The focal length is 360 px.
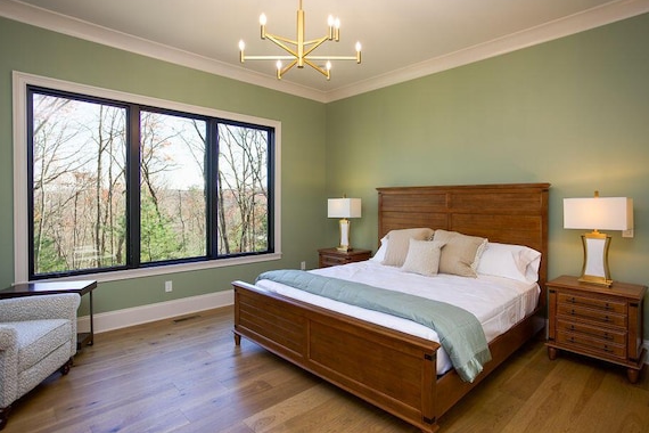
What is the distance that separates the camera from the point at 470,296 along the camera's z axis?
2.62 m

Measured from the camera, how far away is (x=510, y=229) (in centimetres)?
350

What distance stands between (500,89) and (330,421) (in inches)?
135

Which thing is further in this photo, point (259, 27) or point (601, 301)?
point (259, 27)

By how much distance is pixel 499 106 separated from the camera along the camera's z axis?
12.2 feet

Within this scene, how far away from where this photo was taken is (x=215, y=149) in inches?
175

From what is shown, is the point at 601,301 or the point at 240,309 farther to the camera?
the point at 240,309

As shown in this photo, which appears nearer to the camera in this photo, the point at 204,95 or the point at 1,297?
the point at 1,297

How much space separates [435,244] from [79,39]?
12.6 ft

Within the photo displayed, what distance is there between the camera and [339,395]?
2438mm

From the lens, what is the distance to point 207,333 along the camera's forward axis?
11.7 feet

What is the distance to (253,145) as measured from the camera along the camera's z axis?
483cm

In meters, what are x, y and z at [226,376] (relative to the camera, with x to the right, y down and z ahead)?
(-0.73, 1.20, 2.70)

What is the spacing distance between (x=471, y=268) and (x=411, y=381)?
1.67 metres

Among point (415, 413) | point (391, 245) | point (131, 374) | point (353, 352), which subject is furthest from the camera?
point (391, 245)

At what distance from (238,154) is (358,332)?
316 cm

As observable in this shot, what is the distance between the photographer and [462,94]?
3970 mm

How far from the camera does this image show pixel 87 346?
324cm

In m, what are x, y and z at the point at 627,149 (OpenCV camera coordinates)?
(2.49, -0.55, 2.94)

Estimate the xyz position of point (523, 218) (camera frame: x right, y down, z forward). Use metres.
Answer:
(1.89, 0.02, 3.42)

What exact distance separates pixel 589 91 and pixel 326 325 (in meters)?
3.01

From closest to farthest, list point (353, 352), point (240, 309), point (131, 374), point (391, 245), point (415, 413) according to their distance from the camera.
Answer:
point (415, 413)
point (353, 352)
point (131, 374)
point (240, 309)
point (391, 245)

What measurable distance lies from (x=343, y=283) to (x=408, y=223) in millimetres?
1792
